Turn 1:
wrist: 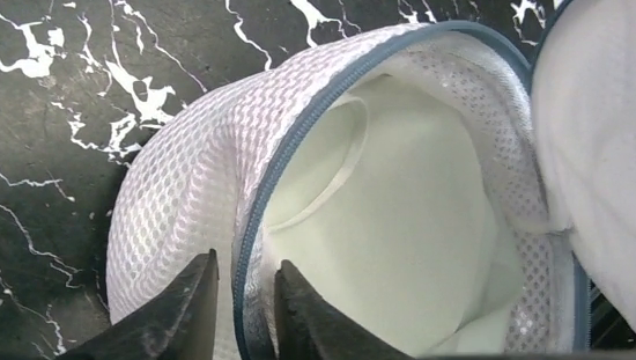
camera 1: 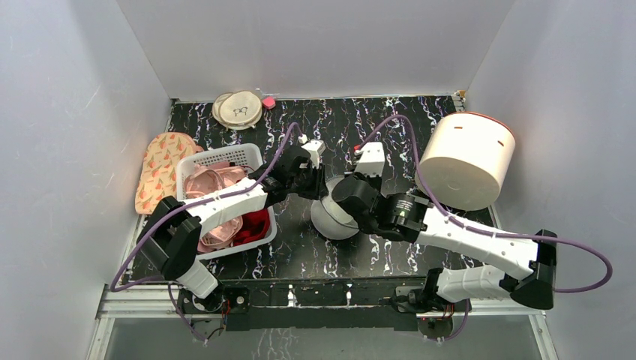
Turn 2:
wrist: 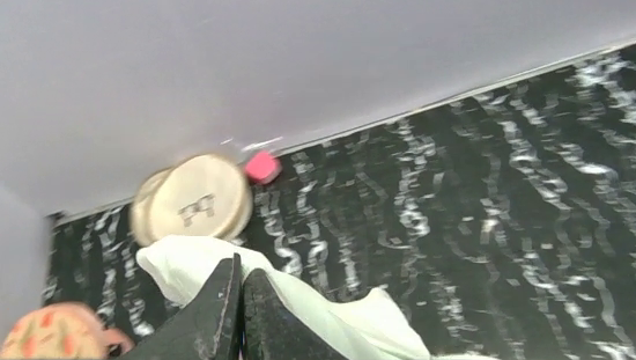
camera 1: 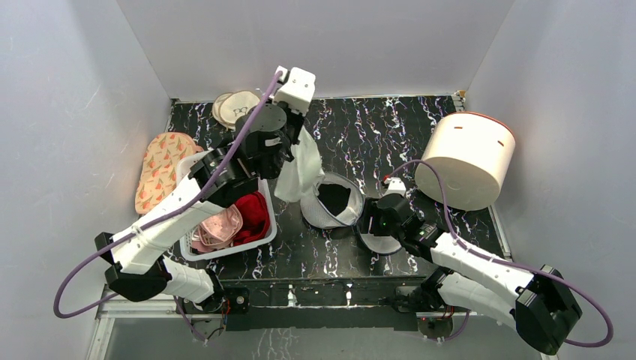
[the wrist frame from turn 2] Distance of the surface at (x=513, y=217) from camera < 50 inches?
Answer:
Yes
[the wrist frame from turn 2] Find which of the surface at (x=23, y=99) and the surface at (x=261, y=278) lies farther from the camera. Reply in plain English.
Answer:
It would be the surface at (x=23, y=99).
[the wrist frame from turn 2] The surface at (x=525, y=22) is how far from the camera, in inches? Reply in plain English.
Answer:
The camera is 28.3 inches from the surface at (x=525, y=22).
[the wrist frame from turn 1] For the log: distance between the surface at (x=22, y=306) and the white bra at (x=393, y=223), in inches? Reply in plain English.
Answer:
Around 6.3 inches, point to point.
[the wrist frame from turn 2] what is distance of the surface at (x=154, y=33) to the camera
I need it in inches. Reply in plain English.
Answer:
Around 24.2 inches.
